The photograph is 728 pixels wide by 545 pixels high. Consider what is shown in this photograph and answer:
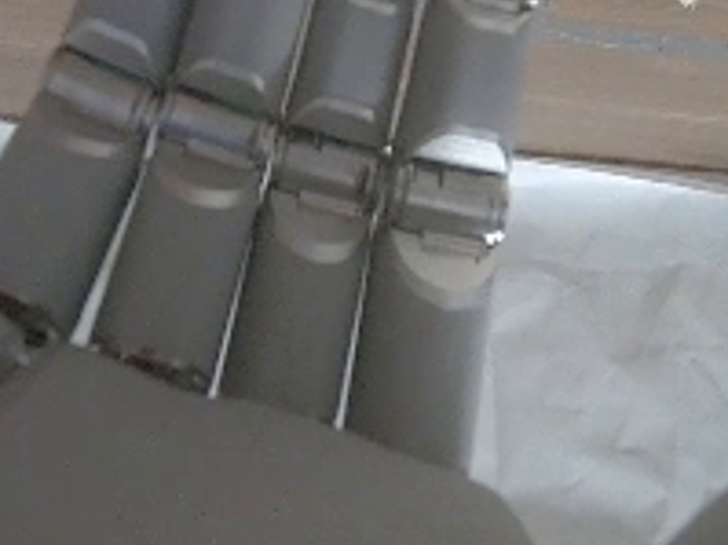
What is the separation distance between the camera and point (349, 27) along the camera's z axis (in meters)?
0.11

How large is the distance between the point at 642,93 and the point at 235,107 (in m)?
0.37

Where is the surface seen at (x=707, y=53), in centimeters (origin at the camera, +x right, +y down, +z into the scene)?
(15.4, -9.2, 36.6)

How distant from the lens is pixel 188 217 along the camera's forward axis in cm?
10.3

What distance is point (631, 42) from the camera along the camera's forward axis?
35.4cm

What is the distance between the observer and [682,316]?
0.61 metres

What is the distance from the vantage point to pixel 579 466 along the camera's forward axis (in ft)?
1.86

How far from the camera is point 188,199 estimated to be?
103 millimetres

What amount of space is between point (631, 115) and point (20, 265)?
441mm

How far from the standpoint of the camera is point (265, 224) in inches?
4.18

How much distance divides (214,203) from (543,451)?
50.1 cm

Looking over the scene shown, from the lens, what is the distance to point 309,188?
4.15 inches

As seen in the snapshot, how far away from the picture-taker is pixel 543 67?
39.2 centimetres

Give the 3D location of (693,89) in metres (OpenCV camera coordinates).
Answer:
(0.170, -0.089, 0.424)

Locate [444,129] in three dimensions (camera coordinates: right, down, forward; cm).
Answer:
(1.0, -1.7, 10.4)
